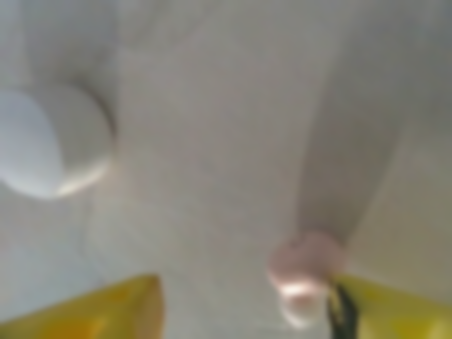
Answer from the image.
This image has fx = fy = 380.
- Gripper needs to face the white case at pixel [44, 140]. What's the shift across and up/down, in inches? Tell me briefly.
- 2.6 in to the left and 0.8 in up.
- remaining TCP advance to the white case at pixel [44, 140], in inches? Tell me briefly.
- 1.8 in ahead.
